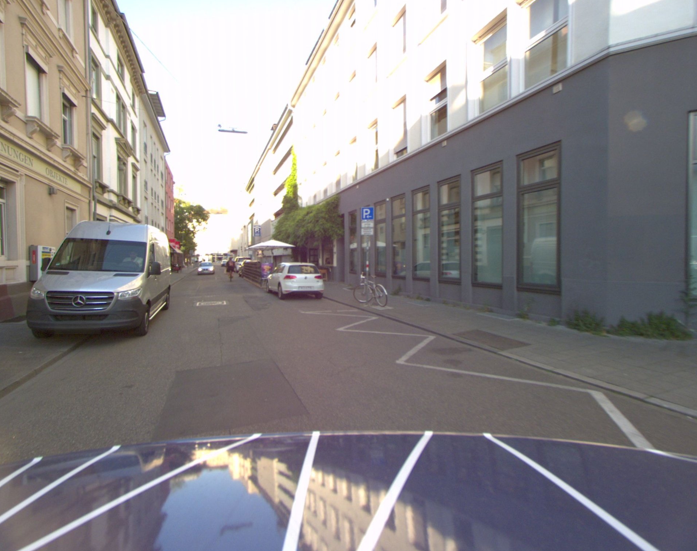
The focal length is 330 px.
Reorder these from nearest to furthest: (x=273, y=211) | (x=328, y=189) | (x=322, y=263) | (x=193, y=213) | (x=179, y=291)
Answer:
1. (x=179, y=291)
2. (x=328, y=189)
3. (x=322, y=263)
4. (x=273, y=211)
5. (x=193, y=213)

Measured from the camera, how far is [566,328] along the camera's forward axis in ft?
23.8

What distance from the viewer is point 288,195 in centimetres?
2712

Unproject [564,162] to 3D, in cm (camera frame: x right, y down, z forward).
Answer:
(423, -226, 707)

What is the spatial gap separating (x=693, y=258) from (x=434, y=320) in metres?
4.75

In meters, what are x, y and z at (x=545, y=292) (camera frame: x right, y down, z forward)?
(4.18, 0.36, 7.71)

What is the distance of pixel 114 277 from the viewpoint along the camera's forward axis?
650cm

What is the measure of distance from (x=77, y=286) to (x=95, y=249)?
1.34m

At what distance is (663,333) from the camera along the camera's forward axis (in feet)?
20.7

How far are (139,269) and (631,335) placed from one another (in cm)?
1019

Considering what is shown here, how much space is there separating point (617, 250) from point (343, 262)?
13.9 m

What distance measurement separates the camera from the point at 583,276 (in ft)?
22.8

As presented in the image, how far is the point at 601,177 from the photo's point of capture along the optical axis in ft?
21.4

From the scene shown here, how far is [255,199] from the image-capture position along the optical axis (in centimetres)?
5606

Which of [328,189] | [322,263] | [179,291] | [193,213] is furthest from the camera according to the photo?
[193,213]

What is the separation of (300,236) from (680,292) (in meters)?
17.4

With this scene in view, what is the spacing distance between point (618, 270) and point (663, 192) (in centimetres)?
144

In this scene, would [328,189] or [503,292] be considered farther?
[328,189]

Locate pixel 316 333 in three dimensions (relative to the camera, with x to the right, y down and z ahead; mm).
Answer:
(-785, 1304, 7457)

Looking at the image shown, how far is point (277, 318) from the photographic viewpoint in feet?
31.1

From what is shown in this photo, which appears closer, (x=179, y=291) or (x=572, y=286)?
(x=572, y=286)

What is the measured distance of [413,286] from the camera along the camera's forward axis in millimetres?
12322

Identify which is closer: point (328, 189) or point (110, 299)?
point (110, 299)
